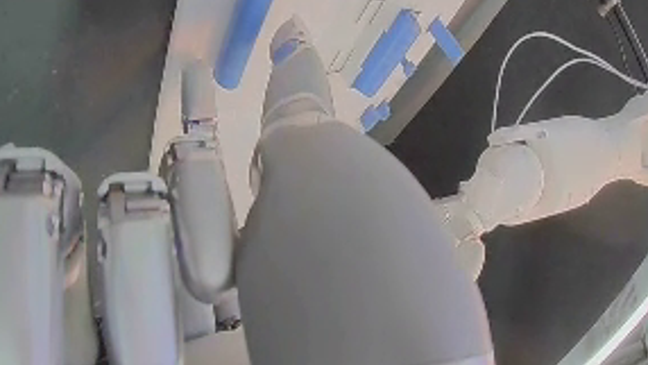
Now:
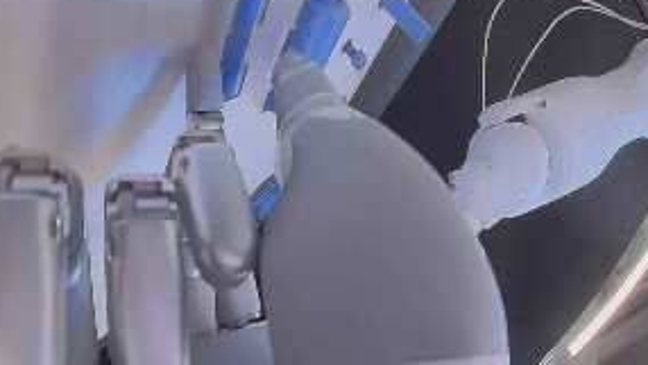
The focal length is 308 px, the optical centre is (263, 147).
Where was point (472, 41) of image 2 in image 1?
[489, 75]
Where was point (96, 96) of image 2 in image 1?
[272, 37]
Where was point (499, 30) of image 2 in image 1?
[514, 68]
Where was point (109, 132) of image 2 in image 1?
[264, 68]
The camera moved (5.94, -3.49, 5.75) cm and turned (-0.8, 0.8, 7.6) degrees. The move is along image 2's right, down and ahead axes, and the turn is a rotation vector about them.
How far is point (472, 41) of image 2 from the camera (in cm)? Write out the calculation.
Match in image 1: (489, 75)
Lens distortion: too large to triangulate
Depth by eye ~ 60.3 cm
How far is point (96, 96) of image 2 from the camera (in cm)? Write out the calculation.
Match in image 1: (272, 37)
Lens distortion: too large to triangulate
Depth by eye ~ 10.6 cm
